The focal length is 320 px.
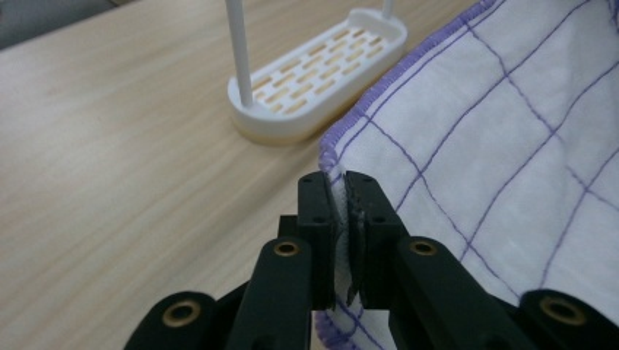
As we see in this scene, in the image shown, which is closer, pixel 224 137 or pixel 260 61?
pixel 224 137

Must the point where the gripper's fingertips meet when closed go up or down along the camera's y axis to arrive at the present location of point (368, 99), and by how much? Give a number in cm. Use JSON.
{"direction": "up", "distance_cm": 4.2}

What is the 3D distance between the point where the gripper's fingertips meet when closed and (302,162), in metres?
0.10

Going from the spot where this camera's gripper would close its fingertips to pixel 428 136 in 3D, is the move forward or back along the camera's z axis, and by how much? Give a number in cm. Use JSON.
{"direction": "forward", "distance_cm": 4.3}

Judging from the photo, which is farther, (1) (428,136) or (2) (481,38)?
(2) (481,38)

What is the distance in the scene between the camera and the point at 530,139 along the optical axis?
0.613 ft

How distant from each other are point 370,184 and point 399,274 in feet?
0.11

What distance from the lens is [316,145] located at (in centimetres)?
21.8

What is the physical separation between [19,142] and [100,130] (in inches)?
1.96

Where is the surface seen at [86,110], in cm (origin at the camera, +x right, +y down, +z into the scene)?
(-16.4, -4.8, 23.1)

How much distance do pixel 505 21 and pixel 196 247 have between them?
0.740 ft

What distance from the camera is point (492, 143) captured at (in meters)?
0.18

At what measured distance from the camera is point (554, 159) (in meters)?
0.19

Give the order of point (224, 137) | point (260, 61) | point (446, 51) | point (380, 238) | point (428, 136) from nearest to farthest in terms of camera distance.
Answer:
point (380, 238), point (428, 136), point (446, 51), point (224, 137), point (260, 61)

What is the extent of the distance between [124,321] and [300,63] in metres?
0.20

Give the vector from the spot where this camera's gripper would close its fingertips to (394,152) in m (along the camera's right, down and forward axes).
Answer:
(0.027, -0.017, 0.024)

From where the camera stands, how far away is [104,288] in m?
0.16

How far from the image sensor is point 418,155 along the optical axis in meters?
0.15

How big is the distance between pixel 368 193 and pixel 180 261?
0.12 metres

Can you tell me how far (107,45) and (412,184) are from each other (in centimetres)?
29.1

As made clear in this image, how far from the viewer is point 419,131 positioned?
0.15 metres

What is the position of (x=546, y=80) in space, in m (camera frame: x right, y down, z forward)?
(0.145, -0.058, 0.192)

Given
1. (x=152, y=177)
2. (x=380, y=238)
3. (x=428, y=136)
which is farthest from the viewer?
(x=152, y=177)

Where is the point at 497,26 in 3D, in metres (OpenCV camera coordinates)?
(0.113, -0.090, 0.190)

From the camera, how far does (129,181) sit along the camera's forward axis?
0.641ft

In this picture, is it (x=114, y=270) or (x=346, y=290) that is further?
(x=114, y=270)

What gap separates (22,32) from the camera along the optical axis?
4.558 ft
